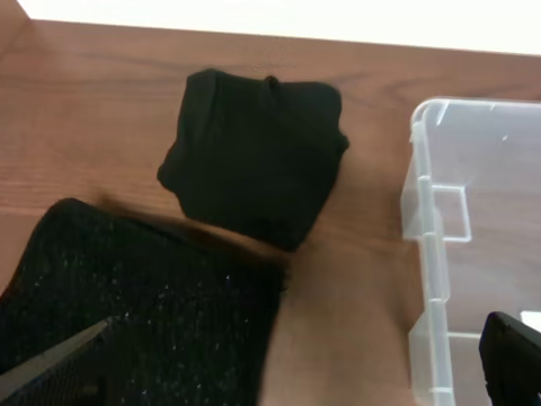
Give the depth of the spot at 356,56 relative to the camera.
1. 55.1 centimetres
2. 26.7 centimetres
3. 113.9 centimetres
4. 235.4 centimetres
1
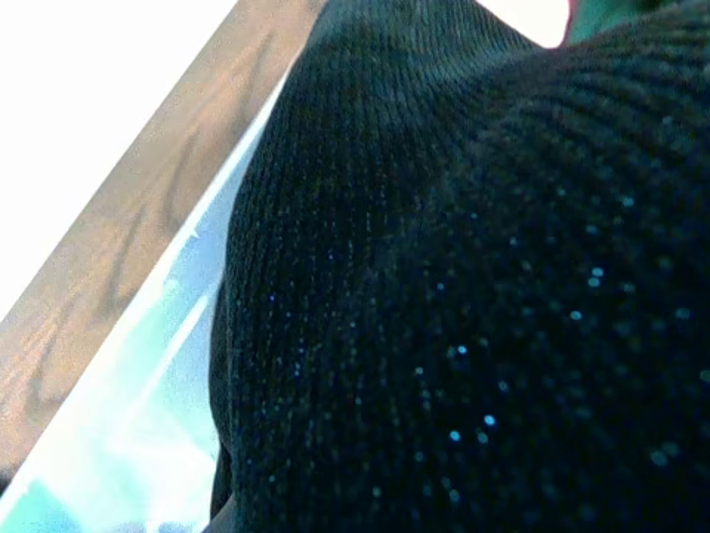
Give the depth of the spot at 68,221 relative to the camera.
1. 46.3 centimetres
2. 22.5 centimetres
1
